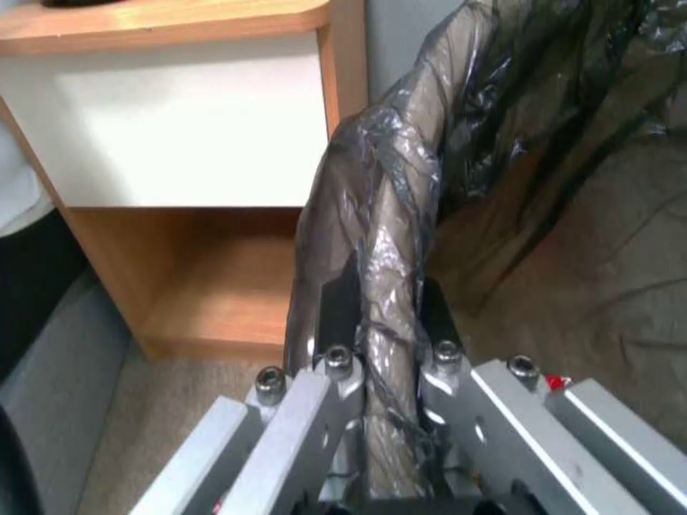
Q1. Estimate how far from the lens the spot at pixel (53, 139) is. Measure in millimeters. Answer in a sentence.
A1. From where the picture was taken, the spot at pixel (53, 139) is about 409 mm away.

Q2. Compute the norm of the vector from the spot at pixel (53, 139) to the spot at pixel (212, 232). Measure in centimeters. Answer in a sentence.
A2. The distance of the spot at pixel (53, 139) from the spot at pixel (212, 232) is about 34.2 cm.

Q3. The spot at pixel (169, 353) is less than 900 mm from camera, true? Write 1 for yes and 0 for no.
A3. 1

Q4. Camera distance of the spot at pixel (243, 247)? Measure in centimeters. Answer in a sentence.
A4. The spot at pixel (243, 247) appears at a camera distance of 70.9 cm.

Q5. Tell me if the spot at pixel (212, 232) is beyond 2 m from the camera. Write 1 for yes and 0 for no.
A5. 0

